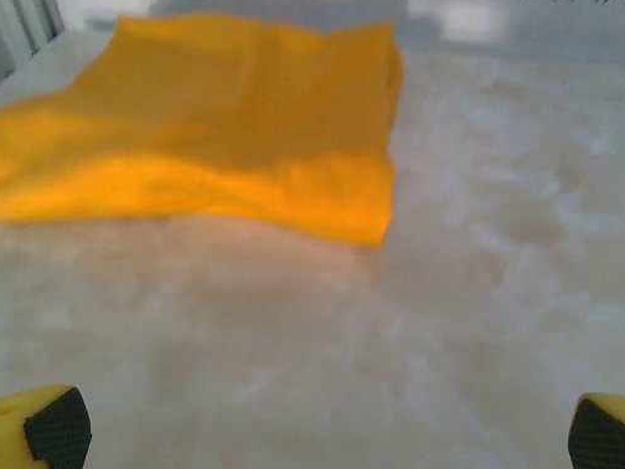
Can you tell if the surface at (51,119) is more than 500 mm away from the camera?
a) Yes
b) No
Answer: b) No
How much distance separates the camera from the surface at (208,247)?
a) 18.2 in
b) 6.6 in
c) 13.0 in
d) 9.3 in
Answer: d) 9.3 in
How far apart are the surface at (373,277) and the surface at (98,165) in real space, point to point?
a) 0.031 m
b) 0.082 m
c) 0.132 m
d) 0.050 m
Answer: c) 0.132 m
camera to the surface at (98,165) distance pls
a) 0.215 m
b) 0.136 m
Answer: a) 0.215 m
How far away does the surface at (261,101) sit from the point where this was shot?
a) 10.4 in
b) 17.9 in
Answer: a) 10.4 in
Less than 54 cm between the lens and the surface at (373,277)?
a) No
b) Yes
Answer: b) Yes
